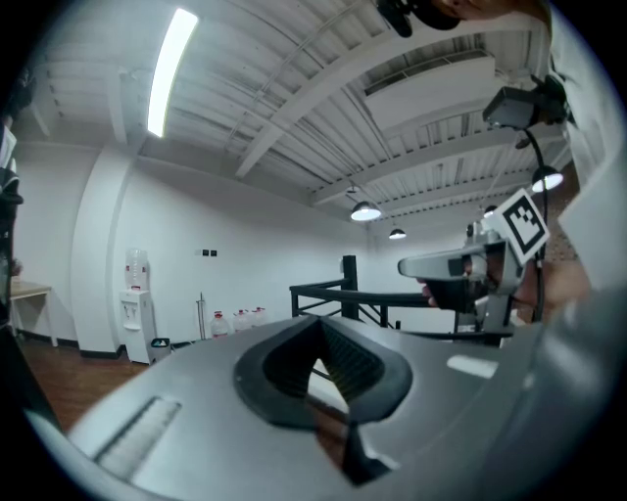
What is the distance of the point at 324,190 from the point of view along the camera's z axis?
3.142 metres

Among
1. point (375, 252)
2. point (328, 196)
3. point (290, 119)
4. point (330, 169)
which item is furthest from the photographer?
point (375, 252)

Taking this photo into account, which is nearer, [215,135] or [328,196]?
[215,135]

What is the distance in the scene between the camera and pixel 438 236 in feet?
13.934

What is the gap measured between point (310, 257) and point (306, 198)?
1.366m

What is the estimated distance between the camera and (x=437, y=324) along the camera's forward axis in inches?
132.49

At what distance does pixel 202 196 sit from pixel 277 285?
1.866 metres

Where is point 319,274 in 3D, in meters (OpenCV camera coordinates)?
(0.165, 0.681, 3.412)

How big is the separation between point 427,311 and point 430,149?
173.35 inches

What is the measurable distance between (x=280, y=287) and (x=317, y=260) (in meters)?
1.166

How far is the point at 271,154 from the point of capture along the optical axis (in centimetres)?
200.7

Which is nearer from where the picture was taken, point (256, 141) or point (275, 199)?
point (256, 141)

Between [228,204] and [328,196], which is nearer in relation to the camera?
[228,204]

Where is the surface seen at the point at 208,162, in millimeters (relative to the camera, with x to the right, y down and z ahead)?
(-1554, -1232, 1750)

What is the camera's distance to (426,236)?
4.536m

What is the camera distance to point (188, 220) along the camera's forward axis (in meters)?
1.597

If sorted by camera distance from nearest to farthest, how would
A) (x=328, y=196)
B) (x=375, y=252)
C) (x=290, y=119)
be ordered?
(x=290, y=119) → (x=328, y=196) → (x=375, y=252)

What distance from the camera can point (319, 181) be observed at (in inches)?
115.27

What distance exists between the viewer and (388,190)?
3281mm

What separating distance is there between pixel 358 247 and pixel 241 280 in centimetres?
405.8

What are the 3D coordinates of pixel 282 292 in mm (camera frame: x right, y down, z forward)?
(-550, 851, 2589)

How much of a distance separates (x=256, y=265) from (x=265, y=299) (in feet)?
1.972

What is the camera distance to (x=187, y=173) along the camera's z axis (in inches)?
61.41
